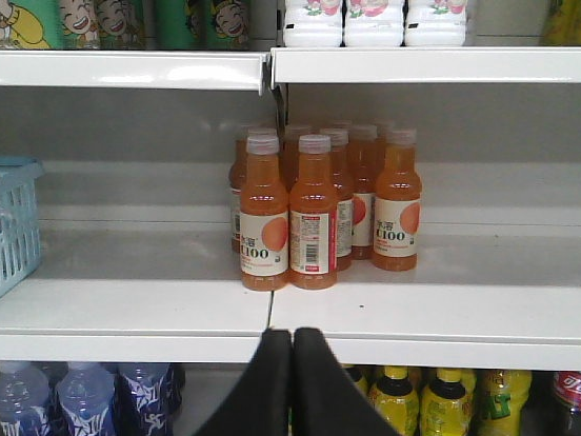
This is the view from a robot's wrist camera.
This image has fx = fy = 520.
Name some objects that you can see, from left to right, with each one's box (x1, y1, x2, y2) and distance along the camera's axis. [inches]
green cartoon can: [60, 0, 100, 49], 22.3 in
green cartoon can: [95, 0, 145, 49], 26.2 in
green cartoon can: [155, 0, 201, 49], 29.0 in
green cartoon can: [203, 0, 249, 51], 28.3 in
orange juice bottle: [228, 123, 277, 253], 29.7 in
orange juice bottle: [240, 135, 288, 291], 25.3 in
orange juice bottle: [281, 124, 312, 191], 26.5 in
orange juice bottle: [289, 135, 338, 290], 25.4 in
orange juice bottle: [320, 128, 354, 271], 27.0 in
orange juice bottle: [347, 124, 377, 260], 28.8 in
orange juice bottle: [372, 130, 422, 271], 27.8 in

